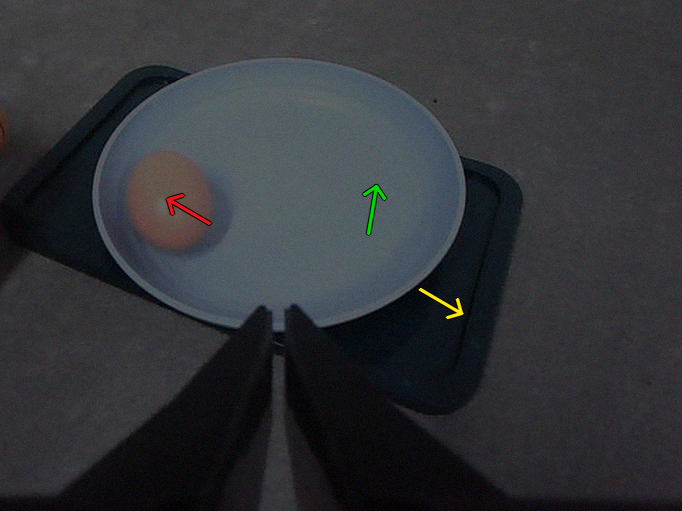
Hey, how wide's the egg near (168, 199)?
roughly 43 mm
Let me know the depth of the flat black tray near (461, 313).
roughly 322 mm
